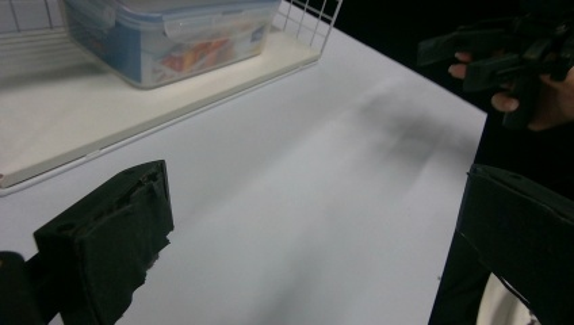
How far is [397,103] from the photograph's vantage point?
424 mm

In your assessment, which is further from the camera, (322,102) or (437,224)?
(322,102)

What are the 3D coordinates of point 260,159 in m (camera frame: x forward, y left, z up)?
(0.258, 0.023, 0.003)

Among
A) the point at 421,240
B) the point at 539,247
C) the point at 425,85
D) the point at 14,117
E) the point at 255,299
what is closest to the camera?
the point at 539,247

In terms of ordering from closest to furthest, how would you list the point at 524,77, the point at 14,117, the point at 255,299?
the point at 255,299
the point at 14,117
the point at 524,77

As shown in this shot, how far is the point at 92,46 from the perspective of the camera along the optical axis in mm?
252

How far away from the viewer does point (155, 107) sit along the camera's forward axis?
24.4cm

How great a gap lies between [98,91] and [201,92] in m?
0.084

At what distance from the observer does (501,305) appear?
21.9cm

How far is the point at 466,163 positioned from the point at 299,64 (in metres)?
0.247

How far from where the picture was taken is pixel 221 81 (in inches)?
11.90

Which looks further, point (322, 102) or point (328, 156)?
point (322, 102)

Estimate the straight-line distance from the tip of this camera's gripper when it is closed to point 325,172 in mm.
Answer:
159

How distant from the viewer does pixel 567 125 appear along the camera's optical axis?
0.978ft

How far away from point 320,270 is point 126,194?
158 mm

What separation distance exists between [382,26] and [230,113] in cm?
56.6

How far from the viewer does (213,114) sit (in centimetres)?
28.3

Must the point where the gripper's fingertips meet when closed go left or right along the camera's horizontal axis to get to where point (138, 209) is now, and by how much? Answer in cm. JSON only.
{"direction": "left", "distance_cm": 4.5}

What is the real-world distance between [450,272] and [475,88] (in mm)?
152

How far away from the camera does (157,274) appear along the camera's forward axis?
0.166 meters

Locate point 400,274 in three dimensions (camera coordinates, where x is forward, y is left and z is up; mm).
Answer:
(214, -83, -82)

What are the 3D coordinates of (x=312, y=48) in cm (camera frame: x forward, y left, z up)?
(44.2, -3.8, 17.3)

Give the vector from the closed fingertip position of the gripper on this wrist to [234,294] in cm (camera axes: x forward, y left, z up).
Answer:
(5.7, 4.0, -6.9)

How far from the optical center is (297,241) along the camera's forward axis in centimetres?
20.9

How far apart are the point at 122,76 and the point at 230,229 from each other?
16.6cm

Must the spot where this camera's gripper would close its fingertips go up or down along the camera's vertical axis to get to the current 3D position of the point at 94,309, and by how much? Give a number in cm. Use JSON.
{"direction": "down", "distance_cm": 2.2}

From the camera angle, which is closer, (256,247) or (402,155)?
(256,247)
